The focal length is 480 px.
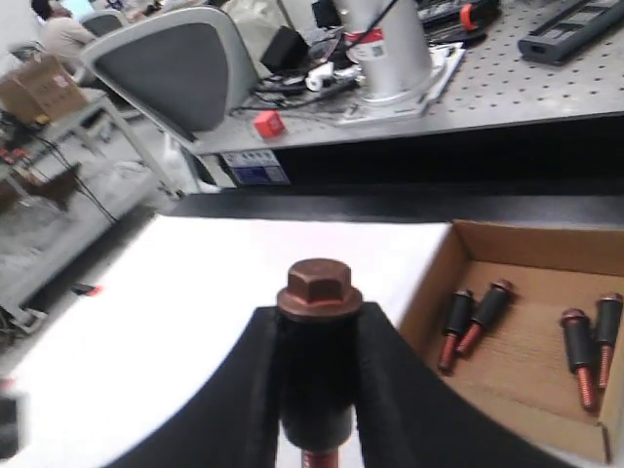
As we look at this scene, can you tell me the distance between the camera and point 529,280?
1.392ft

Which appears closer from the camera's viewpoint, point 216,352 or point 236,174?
point 216,352

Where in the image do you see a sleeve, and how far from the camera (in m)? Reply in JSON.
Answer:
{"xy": [313, 391], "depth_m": 0.108}

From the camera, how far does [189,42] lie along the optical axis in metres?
1.10

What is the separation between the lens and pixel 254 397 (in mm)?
86

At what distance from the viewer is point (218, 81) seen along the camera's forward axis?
117.7 cm

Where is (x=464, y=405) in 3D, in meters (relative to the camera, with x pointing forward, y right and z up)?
(0.082, 0.025, -0.032)

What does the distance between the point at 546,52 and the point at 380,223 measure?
27.1cm

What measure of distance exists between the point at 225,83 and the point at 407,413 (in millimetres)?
1174

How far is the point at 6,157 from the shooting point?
6.864ft

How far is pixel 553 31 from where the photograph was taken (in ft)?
1.85

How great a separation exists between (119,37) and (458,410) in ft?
4.07

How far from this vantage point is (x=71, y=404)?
21.10 inches

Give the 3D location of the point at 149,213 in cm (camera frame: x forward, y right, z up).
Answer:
(264.2, -91.0, 0.2)

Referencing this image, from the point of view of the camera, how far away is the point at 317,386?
0.11 m

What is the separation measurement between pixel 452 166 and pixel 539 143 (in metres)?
0.11

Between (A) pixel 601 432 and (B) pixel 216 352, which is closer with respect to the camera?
(A) pixel 601 432

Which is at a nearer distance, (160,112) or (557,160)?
(557,160)
